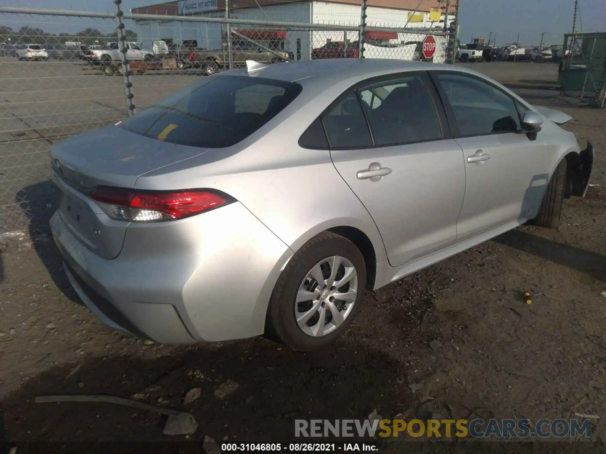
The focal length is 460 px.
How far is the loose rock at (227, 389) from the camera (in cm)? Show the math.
Endpoints: (215, 396), (235, 382)
Real size ≈ 13.6 cm
Size in the image = √((235 − 215)² + (396 − 382)²) = 24 px
Depth = focal length × real size / size in the image = 460 × 13.6 / 24 = 260.7 cm
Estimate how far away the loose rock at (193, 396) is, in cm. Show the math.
Endpoints: (183, 400), (201, 389)
Real size ≈ 11.1 cm
Size in the image = √((201 − 183)² + (400 − 389)²) = 21 px
Depth = focal length × real size / size in the image = 460 × 11.1 / 21 = 243.1 cm
